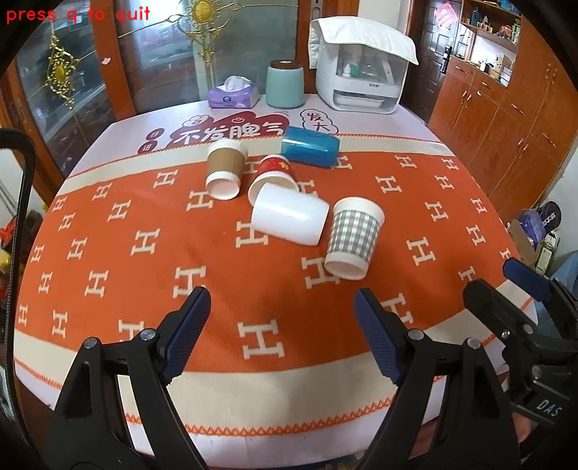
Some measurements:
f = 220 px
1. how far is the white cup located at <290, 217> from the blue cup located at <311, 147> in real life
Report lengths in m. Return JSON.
{"result_m": 0.171}
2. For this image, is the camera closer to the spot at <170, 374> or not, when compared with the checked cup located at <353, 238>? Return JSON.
{"result": true}
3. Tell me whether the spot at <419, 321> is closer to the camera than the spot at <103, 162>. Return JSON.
{"result": true}
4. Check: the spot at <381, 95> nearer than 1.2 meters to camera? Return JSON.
{"result": true}
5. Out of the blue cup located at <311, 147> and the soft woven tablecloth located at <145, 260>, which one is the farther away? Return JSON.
{"result": "blue cup"}
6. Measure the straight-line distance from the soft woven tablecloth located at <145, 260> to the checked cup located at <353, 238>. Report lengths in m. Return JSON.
{"result_m": 0.293}
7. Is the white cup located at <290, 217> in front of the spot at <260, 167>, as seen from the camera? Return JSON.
{"result": true}
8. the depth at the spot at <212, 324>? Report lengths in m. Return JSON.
{"result_m": 0.240}
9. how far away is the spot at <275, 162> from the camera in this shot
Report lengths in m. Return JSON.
{"result_m": 0.328}
